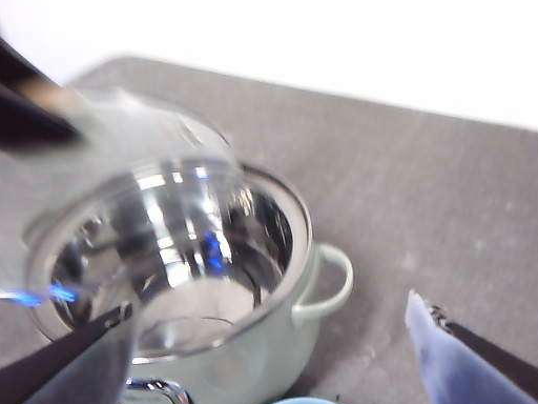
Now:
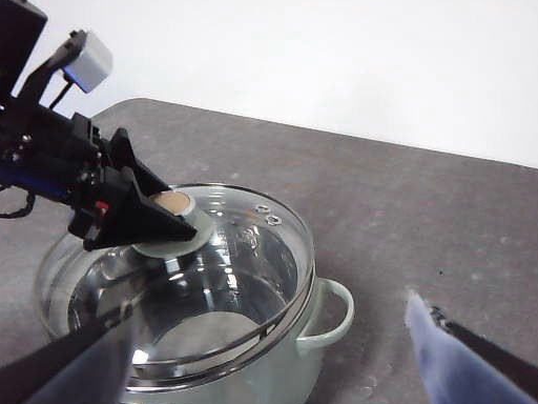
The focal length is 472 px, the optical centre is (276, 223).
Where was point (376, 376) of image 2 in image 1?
[374, 346]
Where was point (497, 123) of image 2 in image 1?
[506, 83]
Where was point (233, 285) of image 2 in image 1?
[226, 251]
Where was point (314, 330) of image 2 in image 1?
[311, 299]
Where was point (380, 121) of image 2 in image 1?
[383, 81]
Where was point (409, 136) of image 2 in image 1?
[412, 97]
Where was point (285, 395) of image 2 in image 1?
[279, 366]
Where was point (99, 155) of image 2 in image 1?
moved
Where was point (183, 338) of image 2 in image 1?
[172, 306]
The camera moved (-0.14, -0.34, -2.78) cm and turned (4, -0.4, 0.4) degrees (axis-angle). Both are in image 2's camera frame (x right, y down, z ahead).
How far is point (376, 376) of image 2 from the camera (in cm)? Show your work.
Same point in image 1: (374, 346)
Lens distortion: small
Corrected for the turn = (374, 346) rotated by (-4, 0.4, -0.4) degrees = (381, 381)
Shift in x = 381 − 376 = 5 px, too small to triangulate
Estimated depth ≈ 48.0 cm
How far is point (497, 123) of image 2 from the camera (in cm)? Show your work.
Same point in image 1: (506, 83)
Lens distortion: small
Corrected for the turn = (506, 83) rotated by (-4, 0.4, -0.4) degrees = (505, 116)
Shift in x = 505 − 497 = 8 px, too small to triangulate
Estimated depth ≈ 73.5 cm
